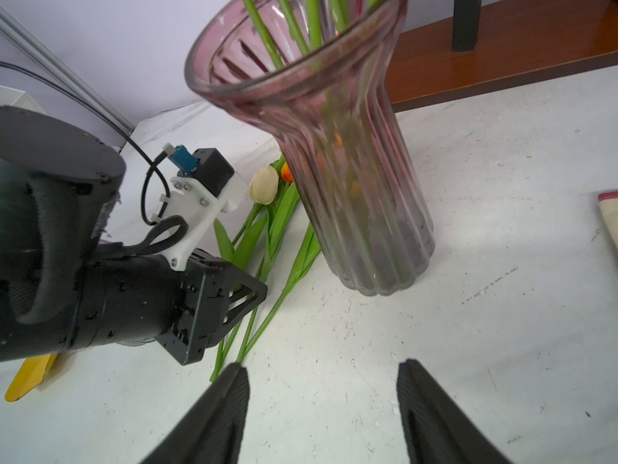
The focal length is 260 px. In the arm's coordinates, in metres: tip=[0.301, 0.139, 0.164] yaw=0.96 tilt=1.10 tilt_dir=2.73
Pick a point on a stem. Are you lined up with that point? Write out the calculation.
Stem: at (294, 31)
Spot straight below the gripper: (390, 398)
Error right in the image ≈ 0.006 m, ignoring height (the point only appears left of the landing spot because of the viewpoint)
Error up in the image ≈ 0.138 m
Image right, in the arm's axes = (cos(yaw), sin(yaw)) = (cos(0.96), sin(0.96)) = (0.574, 0.819)
Image up, in the arm's axes = (-sin(yaw), cos(yaw)) = (-0.819, 0.574)
Move = error right * image right + error up * image up = 0.006 * (0.574, 0.819) + 0.138 * (-0.819, 0.574) = (-0.110, 0.084) m
Goal = tip + move = (0.301, 0.139) + (-0.110, 0.084) = (0.191, 0.223) m
Length of the move = sqrt((-0.110)^2 + 0.084^2) = 0.138 m
Lined up (within 0.02 m)? 0.138 >= 0.02, so no
